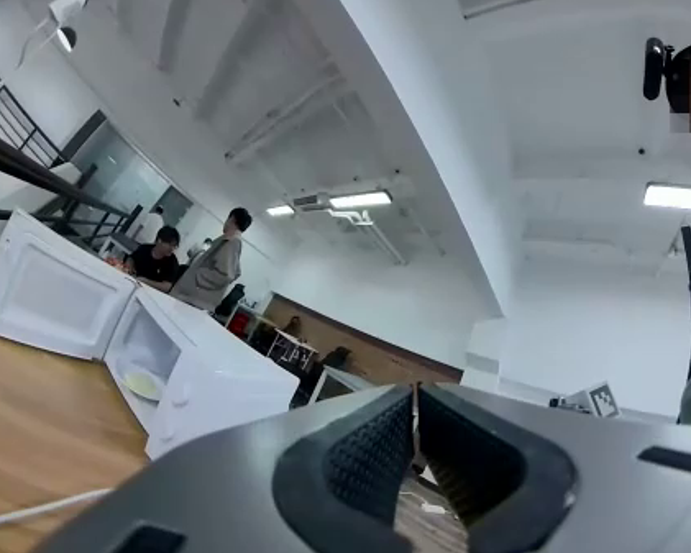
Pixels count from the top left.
Q1. I need the actual distance from the microwave @ (x=209, y=370) to point (x=347, y=315), not the on-screen one. (Unit: metres) Tell me briefly.
A1. Looks like 4.17 meters.

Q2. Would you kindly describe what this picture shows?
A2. A tilted wide-angle view from behind a gripper's dark fingers shows a white microwave on a wood-look surface, with people and desks in a bright, white-walled room beyond.

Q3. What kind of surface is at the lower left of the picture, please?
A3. It is a brown, wood-look surface.

Q4. How far is point (x=347, y=315) from where the picture was taken? (Unit: metres) Tell me briefly.
A4. 4.54 meters from the camera.

Q5. Find the distance between the microwave @ (x=209, y=370) and the camera. (Unit: metres) Tell me briefly.
A5. 0.41 meters or so.

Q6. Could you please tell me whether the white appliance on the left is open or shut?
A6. It is open.

